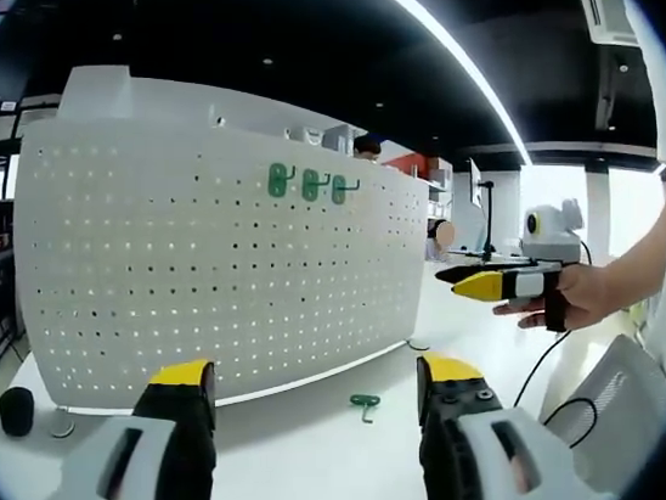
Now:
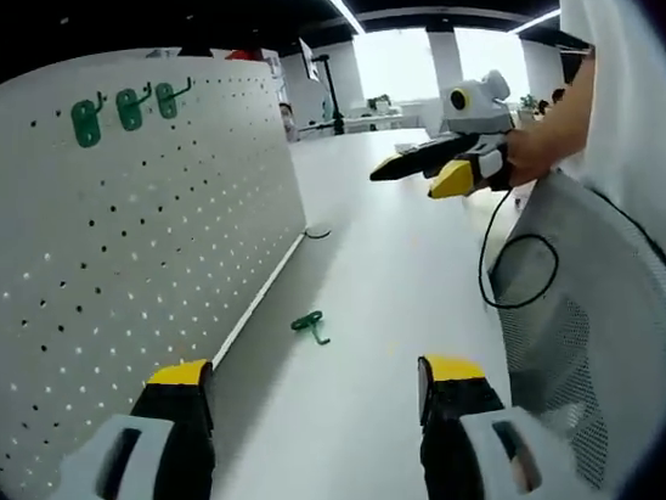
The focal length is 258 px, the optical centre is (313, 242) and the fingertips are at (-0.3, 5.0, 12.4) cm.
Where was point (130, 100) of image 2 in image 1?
[313, 179]
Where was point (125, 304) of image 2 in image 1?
[227, 310]
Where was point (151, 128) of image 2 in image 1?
[321, 205]
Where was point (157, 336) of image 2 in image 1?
[234, 345]
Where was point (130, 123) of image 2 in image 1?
[308, 195]
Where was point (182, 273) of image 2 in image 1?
[295, 315]
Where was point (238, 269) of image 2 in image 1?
[338, 338]
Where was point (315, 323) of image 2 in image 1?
[370, 406]
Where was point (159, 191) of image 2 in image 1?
[309, 252]
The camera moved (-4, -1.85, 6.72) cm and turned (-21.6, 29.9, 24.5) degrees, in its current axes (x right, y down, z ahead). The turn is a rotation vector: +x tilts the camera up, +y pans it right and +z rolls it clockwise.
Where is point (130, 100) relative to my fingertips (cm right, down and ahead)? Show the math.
In image 1: (313, 179)
Lens distortion: too large to triangulate
Depth ≈ 17.5 cm
Right of the camera ≈ -17.9 cm
Down from the camera ≈ -13.9 cm
From the fingertips = (right, down, depth) - fingertips = (-17.9, -13.9, 17.5) - (-0.3, 5.0, 12.4) = (-17.6, -18.9, 5.1) cm
Would closing now pinch that exact spot? no
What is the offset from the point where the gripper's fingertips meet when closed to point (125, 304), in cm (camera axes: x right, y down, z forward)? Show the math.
In image 1: (227, 310)
Lens distortion: too large to triangulate
Depth ≈ 18.8 cm
Right of the camera ≈ -17.5 cm
Down from the camera ≈ 5.8 cm
From the fingertips = (right, down, depth) - fingertips = (-17.5, 5.8, 18.8) - (-0.3, 5.0, 12.4) = (-17.2, 0.8, 6.4) cm
Would closing now pinch that exact spot? no
